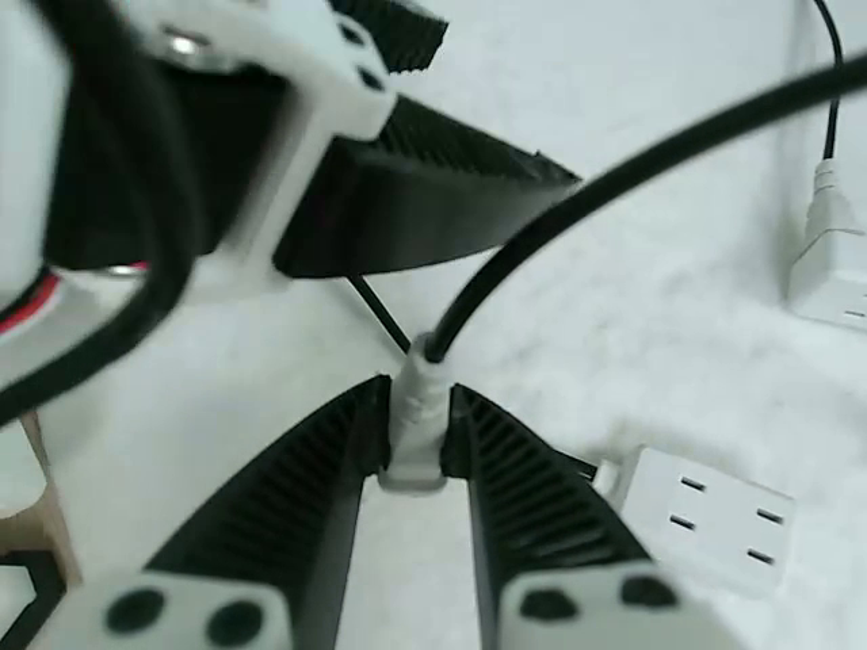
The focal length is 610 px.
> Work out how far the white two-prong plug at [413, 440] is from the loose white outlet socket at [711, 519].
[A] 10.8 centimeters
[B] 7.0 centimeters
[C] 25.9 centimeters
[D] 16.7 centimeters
[A] 10.8 centimeters
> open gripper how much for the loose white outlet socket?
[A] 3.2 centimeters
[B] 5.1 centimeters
[A] 3.2 centimeters
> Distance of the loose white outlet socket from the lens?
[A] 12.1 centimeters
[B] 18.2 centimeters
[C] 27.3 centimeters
[B] 18.2 centimeters
